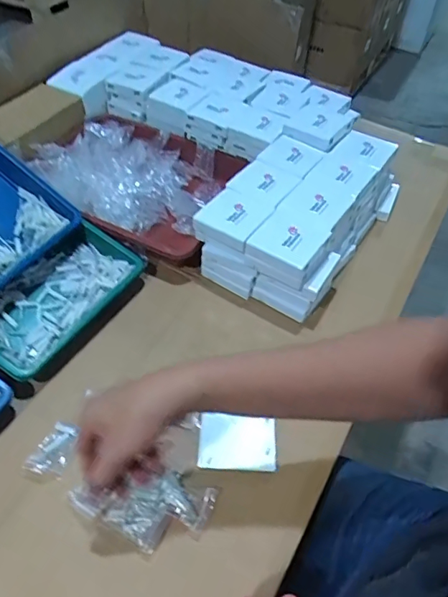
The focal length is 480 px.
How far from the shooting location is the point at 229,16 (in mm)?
960

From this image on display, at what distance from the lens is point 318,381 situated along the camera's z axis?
407 mm

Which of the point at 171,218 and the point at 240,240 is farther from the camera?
the point at 171,218

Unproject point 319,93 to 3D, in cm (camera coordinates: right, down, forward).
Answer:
(16.9, -36.4, 84.6)

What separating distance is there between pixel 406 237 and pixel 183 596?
0.942 metres

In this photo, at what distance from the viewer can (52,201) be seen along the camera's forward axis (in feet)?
2.239

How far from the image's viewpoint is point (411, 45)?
2.334m

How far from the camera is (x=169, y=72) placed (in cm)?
86.8

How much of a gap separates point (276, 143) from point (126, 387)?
18.86 inches

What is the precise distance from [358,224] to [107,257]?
0.382 meters

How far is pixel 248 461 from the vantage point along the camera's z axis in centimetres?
52.9

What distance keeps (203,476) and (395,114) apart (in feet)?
8.229

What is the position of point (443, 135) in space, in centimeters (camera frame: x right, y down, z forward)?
(114.0, -84.9, 247.8)

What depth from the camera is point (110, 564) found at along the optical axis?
0.460m

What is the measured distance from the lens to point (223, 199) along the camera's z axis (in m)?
0.657

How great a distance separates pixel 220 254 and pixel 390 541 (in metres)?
0.393

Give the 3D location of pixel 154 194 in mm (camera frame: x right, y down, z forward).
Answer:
(-111, -166, 763)

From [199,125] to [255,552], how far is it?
63.1 centimetres

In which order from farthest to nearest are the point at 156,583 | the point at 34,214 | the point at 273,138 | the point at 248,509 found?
the point at 273,138
the point at 34,214
the point at 248,509
the point at 156,583

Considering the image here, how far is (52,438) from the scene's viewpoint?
1.717ft

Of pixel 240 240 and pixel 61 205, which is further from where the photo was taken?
pixel 61 205

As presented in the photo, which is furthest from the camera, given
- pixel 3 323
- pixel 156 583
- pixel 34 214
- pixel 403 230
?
pixel 403 230

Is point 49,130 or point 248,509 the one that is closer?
point 248,509
